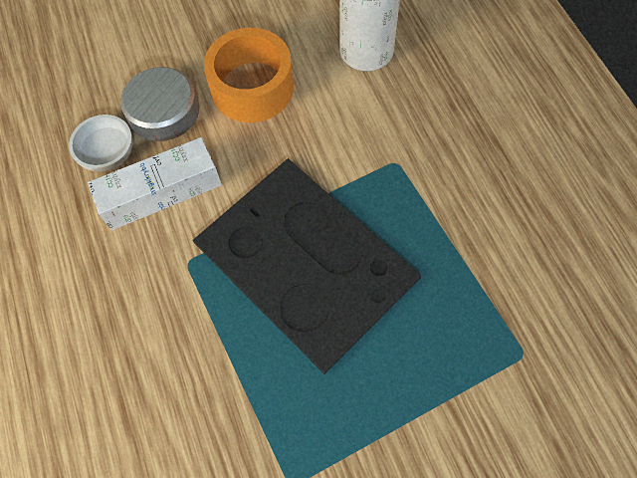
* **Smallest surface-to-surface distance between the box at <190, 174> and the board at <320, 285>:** 3.2 cm
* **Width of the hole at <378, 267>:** 1.9 cm
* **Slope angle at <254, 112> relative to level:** 90 degrees
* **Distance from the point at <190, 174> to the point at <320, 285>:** 18.0 cm
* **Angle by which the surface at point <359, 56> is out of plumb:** 0 degrees
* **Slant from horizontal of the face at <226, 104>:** 90 degrees
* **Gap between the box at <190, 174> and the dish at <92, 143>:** 2.5 cm
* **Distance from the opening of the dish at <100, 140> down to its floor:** 1.5 cm
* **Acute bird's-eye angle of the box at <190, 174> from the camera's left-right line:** 25 degrees
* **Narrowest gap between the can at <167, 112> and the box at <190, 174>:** 3.7 cm
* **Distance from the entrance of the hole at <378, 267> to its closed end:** 0.6 cm
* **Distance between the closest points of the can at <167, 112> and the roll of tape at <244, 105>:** 1.7 cm
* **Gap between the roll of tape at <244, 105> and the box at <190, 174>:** 5.6 cm
